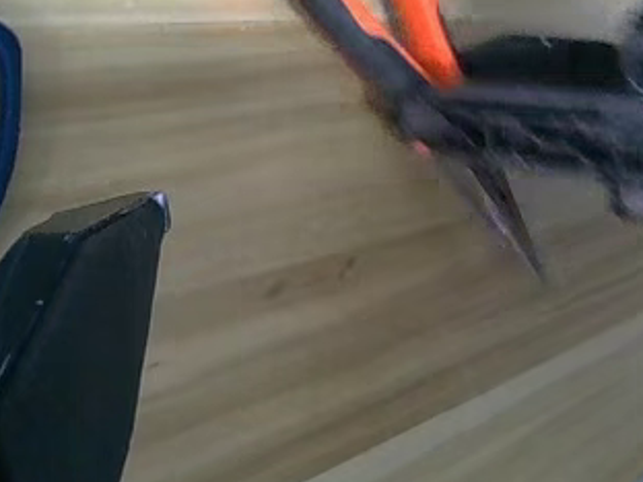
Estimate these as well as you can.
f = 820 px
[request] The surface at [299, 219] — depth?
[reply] 25.0cm
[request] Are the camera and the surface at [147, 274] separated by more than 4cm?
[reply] yes
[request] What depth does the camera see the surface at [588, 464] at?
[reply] 29.6cm
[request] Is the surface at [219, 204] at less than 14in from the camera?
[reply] yes
